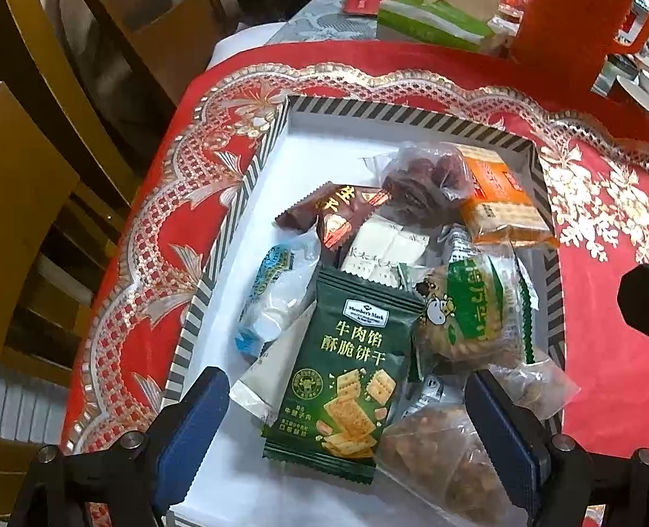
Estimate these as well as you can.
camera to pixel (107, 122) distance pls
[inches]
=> 24.0 in.
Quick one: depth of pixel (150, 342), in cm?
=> 21.2 cm.
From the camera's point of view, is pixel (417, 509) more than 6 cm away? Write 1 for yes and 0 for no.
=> 1
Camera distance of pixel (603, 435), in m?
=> 0.158 m.
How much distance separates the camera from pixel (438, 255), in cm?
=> 20.2 cm.
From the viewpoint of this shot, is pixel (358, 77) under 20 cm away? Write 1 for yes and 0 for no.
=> 0
